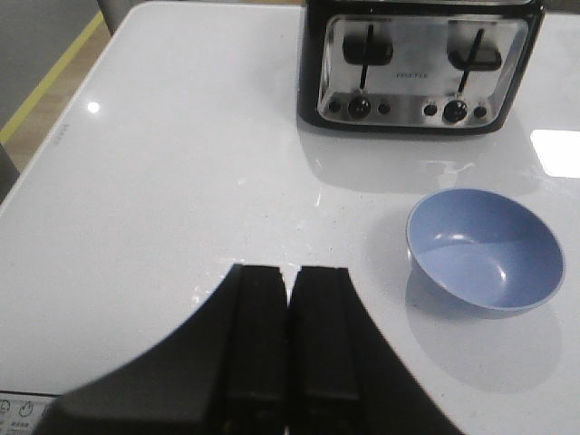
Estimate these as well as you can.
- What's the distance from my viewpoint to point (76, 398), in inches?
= 2.5
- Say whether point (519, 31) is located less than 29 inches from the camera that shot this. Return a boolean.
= true
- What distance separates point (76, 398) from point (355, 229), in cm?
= 42.7
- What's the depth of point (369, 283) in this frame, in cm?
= 43.4
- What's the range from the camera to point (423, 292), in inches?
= 16.9
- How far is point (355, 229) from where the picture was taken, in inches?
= 18.8
